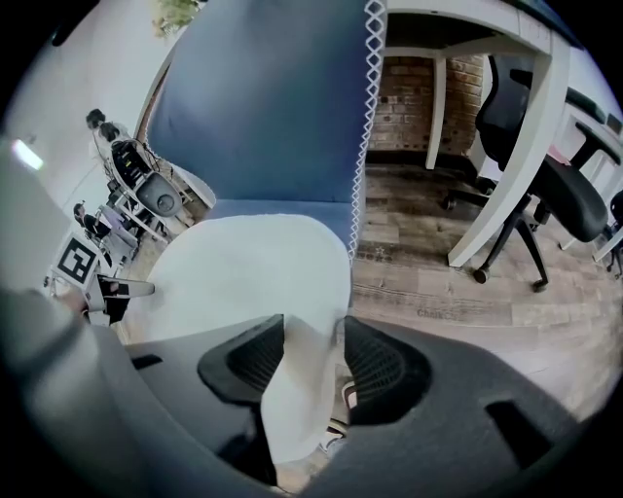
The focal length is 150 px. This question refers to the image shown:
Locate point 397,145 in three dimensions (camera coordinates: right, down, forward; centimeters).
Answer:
(57.0, -66.9, 79.5)

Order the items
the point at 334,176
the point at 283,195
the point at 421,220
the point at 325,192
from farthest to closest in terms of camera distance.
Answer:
the point at 421,220 → the point at 283,195 → the point at 325,192 → the point at 334,176

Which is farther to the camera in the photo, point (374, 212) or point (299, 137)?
point (374, 212)

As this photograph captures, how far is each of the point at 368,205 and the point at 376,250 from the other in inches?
11.04

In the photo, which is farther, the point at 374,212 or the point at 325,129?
the point at 374,212

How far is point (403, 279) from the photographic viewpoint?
0.529m

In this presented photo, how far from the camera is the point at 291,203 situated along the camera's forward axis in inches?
9.22

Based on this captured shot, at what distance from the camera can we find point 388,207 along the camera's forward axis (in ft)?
2.372

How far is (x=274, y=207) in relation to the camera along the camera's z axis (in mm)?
246

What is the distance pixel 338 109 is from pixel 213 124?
0.189m

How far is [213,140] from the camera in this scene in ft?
0.605

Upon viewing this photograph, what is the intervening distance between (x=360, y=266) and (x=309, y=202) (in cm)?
47.7

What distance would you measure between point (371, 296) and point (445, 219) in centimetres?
54.1

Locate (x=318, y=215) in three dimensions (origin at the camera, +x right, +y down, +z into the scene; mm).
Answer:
(9, -42, 207)

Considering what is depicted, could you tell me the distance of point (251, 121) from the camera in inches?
5.61

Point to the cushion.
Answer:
[243,263]

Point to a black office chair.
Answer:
[545, 165]

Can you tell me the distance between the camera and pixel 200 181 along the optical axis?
553 millimetres

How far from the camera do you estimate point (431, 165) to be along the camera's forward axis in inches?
29.73
